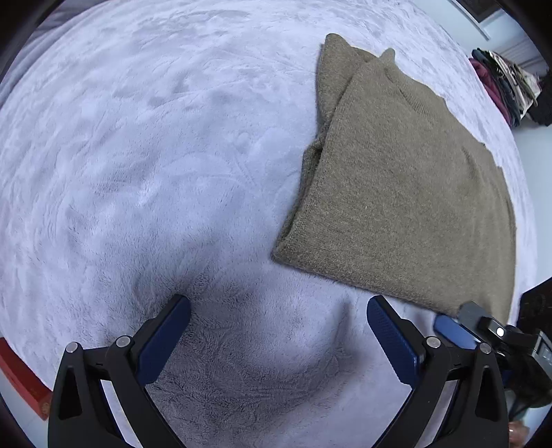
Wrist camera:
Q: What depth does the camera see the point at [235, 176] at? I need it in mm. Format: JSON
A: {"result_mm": 117}
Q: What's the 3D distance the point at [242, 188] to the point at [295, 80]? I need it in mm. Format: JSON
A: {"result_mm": 108}
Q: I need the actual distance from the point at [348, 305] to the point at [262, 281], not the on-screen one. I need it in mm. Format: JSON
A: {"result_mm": 57}
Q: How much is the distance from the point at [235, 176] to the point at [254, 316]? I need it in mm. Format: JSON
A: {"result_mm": 79}
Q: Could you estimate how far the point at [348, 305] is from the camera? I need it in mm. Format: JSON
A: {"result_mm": 123}
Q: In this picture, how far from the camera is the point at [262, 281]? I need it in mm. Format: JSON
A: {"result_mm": 112}
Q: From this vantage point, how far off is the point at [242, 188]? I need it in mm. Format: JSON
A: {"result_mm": 117}
